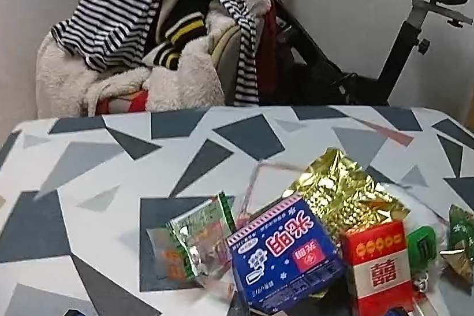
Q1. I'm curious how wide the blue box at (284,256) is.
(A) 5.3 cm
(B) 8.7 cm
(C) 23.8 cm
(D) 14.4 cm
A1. (B)

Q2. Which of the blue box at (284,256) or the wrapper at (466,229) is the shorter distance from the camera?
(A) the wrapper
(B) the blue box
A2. (B)

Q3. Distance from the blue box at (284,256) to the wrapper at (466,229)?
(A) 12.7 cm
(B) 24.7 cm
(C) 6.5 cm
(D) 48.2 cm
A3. (B)

